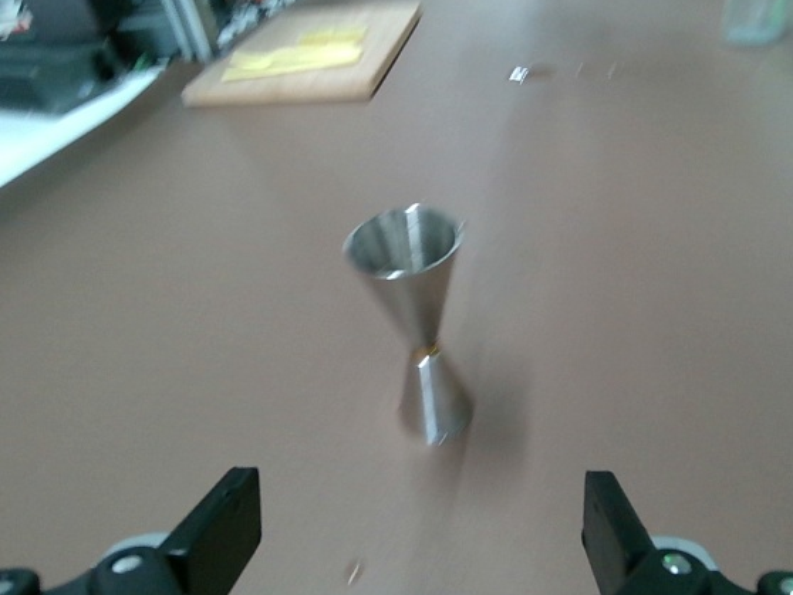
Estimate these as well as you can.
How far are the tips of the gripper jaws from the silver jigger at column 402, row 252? It measures 10.5 centimetres.
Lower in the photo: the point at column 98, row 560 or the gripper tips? The point at column 98, row 560 is lower in the photo.
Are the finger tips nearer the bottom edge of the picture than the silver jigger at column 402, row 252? Yes.
